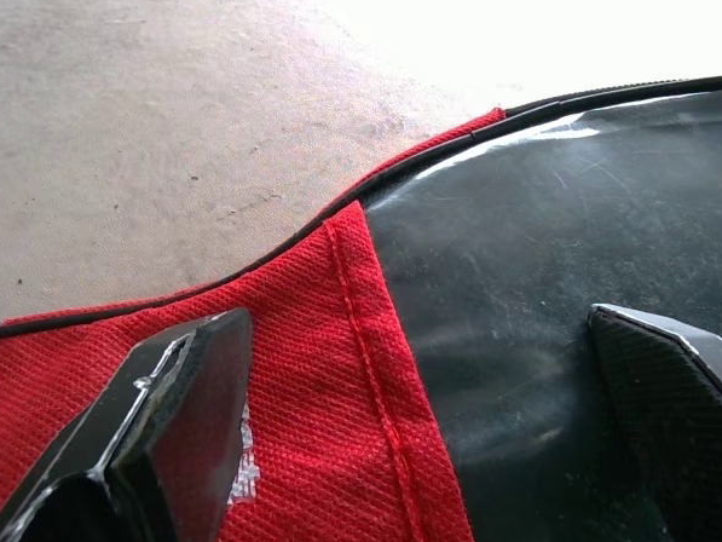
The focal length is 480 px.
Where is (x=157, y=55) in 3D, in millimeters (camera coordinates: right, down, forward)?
(-68, -73, 160)

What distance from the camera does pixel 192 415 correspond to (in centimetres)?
6.7

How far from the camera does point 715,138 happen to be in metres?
0.126

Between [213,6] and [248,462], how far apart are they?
0.519ft

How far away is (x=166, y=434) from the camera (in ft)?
0.197

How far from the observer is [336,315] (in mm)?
99

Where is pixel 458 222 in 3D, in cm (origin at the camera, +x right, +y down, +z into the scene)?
(2.3, -1.1, 11.2)

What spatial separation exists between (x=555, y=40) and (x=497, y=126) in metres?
0.061

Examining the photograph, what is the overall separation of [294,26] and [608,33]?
4.32 inches

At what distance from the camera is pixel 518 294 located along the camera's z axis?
0.341 feet

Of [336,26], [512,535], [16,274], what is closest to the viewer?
[512,535]

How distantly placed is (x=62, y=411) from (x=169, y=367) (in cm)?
3.8

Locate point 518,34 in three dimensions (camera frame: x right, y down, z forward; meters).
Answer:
(0.055, -0.082, 0.165)

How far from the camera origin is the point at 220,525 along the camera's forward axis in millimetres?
76

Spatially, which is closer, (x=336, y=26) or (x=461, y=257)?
(x=461, y=257)

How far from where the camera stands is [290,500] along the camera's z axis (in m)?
0.084

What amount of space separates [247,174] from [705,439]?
118mm

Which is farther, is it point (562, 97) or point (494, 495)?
point (562, 97)

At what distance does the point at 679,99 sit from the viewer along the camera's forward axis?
13.3cm

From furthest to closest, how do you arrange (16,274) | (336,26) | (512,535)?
(336,26), (16,274), (512,535)

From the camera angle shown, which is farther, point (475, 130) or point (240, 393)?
point (475, 130)

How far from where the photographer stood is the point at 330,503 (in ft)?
0.270

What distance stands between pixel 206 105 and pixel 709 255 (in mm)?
144
